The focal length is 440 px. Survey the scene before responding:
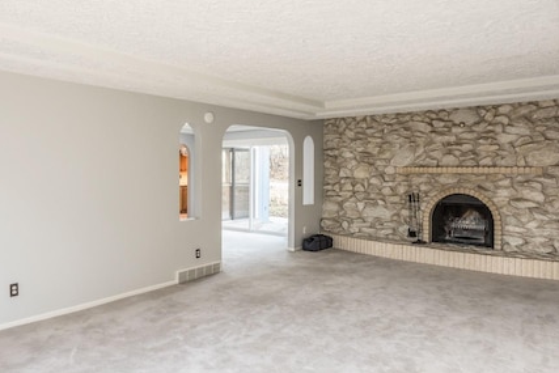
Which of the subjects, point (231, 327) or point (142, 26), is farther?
point (231, 327)

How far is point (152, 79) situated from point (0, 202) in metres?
1.68

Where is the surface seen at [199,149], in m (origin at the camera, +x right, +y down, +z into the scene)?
(-0.99, -0.45, 5.29)

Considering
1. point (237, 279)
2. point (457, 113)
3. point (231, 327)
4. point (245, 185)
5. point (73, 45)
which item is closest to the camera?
point (73, 45)

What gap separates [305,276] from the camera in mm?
5584

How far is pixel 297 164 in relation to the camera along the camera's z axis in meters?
7.24

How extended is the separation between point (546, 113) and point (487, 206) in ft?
4.49

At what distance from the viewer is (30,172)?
11.8ft

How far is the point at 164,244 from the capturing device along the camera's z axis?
16.1 feet

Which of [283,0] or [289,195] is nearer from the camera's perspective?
[283,0]

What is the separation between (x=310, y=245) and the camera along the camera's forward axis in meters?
7.19

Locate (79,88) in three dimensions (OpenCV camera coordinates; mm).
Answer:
(-1899, -932, 3936)

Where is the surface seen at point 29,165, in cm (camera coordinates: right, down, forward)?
(-219, -18, 360)

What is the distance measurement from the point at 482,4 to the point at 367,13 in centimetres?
62

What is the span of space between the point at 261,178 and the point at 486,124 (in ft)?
17.1

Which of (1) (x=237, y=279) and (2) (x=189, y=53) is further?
(1) (x=237, y=279)

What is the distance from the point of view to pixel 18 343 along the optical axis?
3.19 metres

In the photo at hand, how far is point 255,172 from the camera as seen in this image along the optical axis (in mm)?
10198

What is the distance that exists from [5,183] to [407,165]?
549 centimetres

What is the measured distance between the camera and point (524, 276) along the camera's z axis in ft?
19.5

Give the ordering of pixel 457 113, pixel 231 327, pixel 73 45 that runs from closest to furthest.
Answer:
pixel 73 45 → pixel 231 327 → pixel 457 113

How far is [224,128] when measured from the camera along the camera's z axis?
5633mm

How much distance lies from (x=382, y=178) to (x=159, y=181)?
3.81 m
